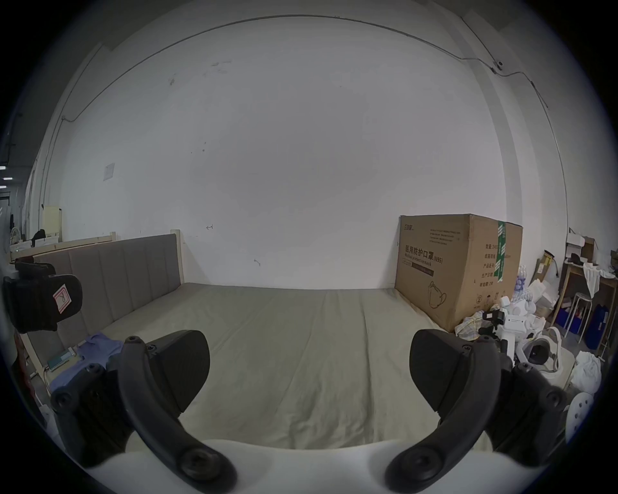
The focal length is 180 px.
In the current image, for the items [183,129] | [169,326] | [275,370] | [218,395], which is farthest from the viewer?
[183,129]

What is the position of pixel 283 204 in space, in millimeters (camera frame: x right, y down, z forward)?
(-155, -257, 1075)

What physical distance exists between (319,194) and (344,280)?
0.56 m

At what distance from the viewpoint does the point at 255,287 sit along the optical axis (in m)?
1.11

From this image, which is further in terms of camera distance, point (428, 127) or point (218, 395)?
point (428, 127)

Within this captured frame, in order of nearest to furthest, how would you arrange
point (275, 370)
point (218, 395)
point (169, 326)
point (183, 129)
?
point (218, 395) → point (275, 370) → point (169, 326) → point (183, 129)

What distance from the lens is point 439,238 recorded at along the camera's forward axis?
0.71 m

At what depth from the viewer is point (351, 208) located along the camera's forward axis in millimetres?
1085

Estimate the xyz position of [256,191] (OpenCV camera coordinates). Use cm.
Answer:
(-32.0, -34.3, 106.0)

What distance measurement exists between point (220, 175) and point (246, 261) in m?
0.59

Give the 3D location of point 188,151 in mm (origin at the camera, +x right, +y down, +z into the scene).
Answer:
(-861, -683, 1006)

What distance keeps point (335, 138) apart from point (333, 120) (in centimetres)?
14.0

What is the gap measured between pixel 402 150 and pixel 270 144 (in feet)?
2.87

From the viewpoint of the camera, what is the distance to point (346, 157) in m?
1.03

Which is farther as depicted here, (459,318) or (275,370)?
(459,318)

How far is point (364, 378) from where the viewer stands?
404 millimetres

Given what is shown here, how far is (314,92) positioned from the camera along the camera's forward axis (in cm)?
96.3

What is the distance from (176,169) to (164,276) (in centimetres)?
76.2

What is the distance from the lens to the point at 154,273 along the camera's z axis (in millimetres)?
804

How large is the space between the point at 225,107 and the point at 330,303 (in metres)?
1.47

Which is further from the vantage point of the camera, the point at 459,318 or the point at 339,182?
the point at 339,182

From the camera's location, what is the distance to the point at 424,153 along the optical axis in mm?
1017

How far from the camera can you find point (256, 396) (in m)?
0.34
